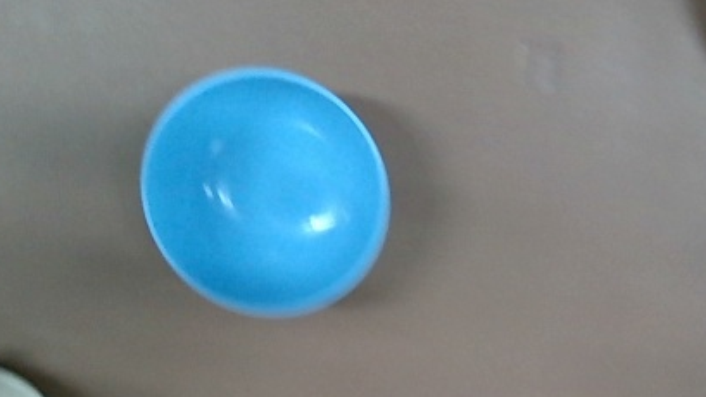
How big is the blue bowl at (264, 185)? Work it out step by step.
Physical size ≈ 13.8 cm
Edge pixels: (173, 100), (356, 284)
Size in the image = √((356 − 173)² + (284 − 100)²) = 260 px
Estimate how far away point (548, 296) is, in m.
0.440
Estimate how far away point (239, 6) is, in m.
0.393
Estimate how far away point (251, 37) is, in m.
0.398
